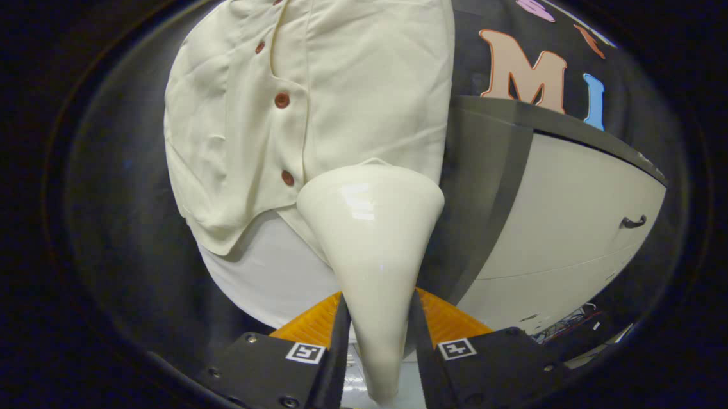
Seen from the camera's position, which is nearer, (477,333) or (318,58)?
(477,333)

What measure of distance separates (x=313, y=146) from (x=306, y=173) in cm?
2.2

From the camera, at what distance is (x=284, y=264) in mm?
188

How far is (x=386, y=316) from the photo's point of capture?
0.342 ft

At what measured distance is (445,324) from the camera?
8.2cm

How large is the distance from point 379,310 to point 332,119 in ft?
0.475

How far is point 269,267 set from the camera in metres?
0.192

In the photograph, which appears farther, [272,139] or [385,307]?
[272,139]

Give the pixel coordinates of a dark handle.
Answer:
(632, 224)

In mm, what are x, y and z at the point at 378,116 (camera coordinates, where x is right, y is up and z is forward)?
(9, 68, 127)

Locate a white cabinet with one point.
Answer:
(564, 224)

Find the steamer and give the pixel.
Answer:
[372,237]

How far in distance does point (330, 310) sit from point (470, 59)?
0.611 m

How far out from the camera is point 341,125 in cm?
13.3

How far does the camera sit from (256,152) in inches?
5.73

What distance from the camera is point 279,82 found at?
121 millimetres

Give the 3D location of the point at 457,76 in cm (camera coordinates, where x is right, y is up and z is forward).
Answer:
(22.4, 37.0, 37.8)

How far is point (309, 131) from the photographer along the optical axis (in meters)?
0.137

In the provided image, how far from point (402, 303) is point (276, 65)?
0.698 feet

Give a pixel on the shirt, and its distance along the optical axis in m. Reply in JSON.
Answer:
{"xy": [314, 96], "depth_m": 0.125}
